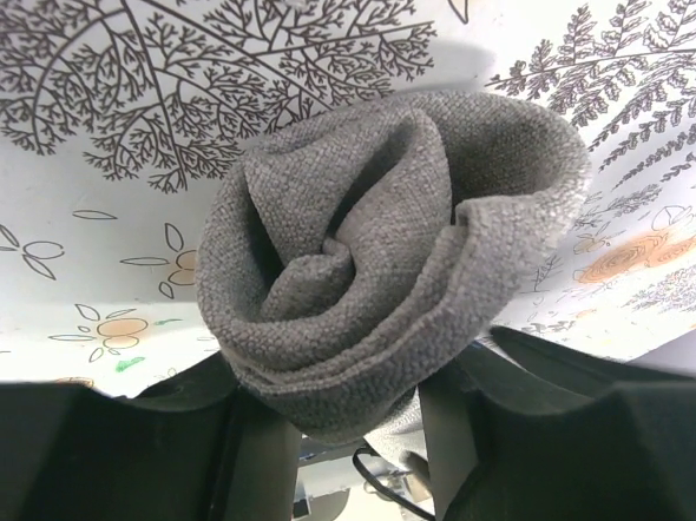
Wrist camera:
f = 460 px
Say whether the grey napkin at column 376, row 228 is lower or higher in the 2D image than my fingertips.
higher
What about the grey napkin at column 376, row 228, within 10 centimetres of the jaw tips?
yep
